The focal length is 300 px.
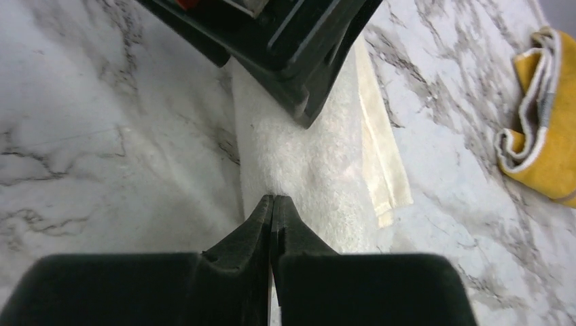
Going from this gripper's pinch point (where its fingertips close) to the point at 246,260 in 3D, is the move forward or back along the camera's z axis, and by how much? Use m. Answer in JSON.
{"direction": "back", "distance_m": 0.079}

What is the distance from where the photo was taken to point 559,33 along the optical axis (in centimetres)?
31.9

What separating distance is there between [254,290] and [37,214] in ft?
0.436

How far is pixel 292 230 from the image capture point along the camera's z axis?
0.315 ft

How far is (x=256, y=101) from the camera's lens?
14.7 centimetres

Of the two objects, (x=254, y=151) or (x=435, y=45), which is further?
(x=435, y=45)

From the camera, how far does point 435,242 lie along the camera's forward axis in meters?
0.246

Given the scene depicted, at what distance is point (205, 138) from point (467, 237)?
24.3cm

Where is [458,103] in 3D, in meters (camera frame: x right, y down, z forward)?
(0.159, -0.058, 0.277)

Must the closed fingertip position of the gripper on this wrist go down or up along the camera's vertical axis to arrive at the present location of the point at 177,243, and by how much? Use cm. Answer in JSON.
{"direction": "down", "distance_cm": 2.5}

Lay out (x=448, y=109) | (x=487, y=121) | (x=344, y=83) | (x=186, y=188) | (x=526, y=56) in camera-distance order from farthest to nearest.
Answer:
1. (x=526, y=56)
2. (x=487, y=121)
3. (x=448, y=109)
4. (x=186, y=188)
5. (x=344, y=83)

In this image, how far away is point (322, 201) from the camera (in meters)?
0.136

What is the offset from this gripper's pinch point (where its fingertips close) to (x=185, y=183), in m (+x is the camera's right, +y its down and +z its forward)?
(-0.052, -0.008, 0.016)

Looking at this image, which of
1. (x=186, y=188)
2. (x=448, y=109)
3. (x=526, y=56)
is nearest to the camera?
(x=186, y=188)

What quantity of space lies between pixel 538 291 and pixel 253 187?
0.341m

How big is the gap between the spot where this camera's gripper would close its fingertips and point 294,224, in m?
0.048

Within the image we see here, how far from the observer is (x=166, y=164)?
0.531 ft

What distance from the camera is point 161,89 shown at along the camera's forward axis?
16.4cm

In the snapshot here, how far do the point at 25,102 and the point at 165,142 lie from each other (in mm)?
64

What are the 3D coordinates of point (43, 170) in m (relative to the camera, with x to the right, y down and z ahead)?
(-0.117, 0.003, 0.138)

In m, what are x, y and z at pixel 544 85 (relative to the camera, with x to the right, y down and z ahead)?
(0.265, -0.083, 0.304)

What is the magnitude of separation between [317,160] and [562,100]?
302 millimetres

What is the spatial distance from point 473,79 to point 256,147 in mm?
258

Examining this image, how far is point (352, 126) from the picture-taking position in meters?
0.143

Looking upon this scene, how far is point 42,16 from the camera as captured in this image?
0.144 meters

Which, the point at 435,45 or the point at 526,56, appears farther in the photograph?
the point at 526,56

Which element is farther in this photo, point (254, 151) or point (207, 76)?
point (207, 76)
